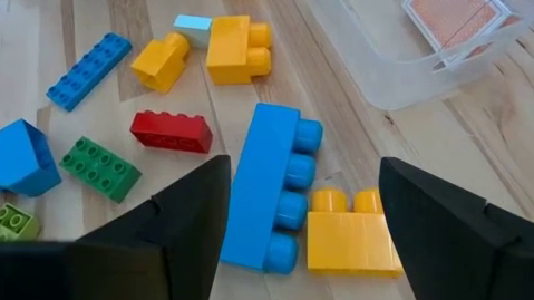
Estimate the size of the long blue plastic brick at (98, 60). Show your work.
True size ≈ 9.6 cm
Edges: (56, 103), (122, 37)
Size in pixels = sqrt((122 - 56)^2 + (103 - 37)^2) = 93 px
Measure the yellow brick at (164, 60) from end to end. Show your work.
True size ≈ 6.0 cm
Edges: (144, 84), (183, 38)
Size in pixels = sqrt((183 - 144)^2 + (84 - 38)^2) = 60 px
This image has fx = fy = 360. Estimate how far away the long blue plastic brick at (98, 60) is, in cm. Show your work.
Distance from the camera = focal length * true size / size in pixels = 360 * 9.6 / 93 = 37.2 cm
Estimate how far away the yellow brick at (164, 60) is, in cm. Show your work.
Distance from the camera = focal length * true size / size in pixels = 360 * 6.0 / 60 = 36.0 cm
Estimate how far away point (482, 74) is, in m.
0.329
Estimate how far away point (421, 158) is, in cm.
30.0
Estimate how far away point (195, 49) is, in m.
0.390
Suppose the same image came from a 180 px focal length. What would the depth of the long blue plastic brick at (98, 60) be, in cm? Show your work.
Distance from the camera = focal length * true size / size in pixels = 180 * 9.6 / 93 = 18.6 cm
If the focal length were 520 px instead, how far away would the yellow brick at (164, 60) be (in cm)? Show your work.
Distance from the camera = focal length * true size / size in pixels = 520 * 6.0 / 60 = 52.0 cm
